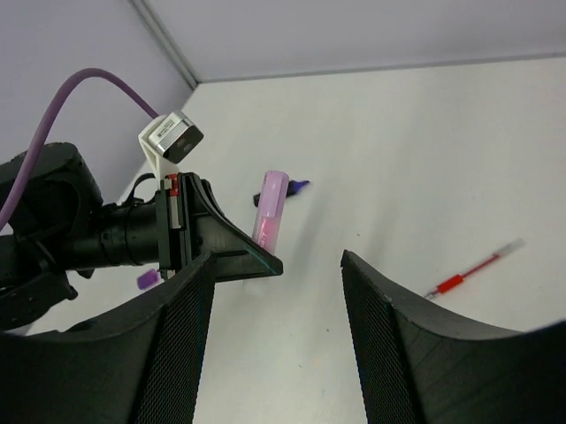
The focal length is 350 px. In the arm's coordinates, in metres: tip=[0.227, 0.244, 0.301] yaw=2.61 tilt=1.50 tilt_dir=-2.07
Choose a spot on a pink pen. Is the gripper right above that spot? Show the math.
Pink pen: pixel (276, 180)
Spot straight below the gripper: (379, 383)
Error right in the picture ~ -0.042 m
Error up in the picture ~ 0.145 m
Picture right, in the arm's axes = (cos(yaw), sin(yaw)) = (cos(2.61), sin(2.61)) = (-0.862, 0.507)
Picture up, in the arm's axes = (-sin(yaw), cos(yaw)) = (-0.507, -0.862)
Move = error right * picture right + error up * picture up = -0.042 * (-0.862, 0.507) + 0.145 * (-0.507, -0.862) = (-0.037, -0.146) m
Target = tip + move = (0.227, 0.244) + (-0.037, -0.146) = (0.190, 0.098) m
Distance to move = sqrt((-0.037)**2 + (-0.146)**2) = 0.151 m
Lined up (within 0.02 m)? 0.151 >= 0.02, so no
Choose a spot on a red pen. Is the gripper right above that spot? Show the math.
Red pen: pixel (509, 247)
Spot straight below the gripper: (379, 383)
Error right in the picture ~ 0.173 m
Error up in the picture ~ 0.131 m
Picture right, in the arm's axes = (cos(yaw), sin(yaw)) = (cos(2.61), sin(2.61)) = (-0.862, 0.507)
Picture up, in the arm's axes = (-sin(yaw), cos(yaw)) = (-0.507, -0.862)
Move = error right * picture right + error up * picture up = 0.173 * (-0.862, 0.507) + 0.131 * (-0.507, -0.862) = (-0.216, -0.025) m
Target = tip + move = (0.227, 0.244) + (-0.216, -0.025) = (0.011, 0.219) m
Distance to move = sqrt((-0.216)**2 + (-0.025)**2) = 0.217 m
Lined up (within 0.02 m)? 0.217 >= 0.02, so no
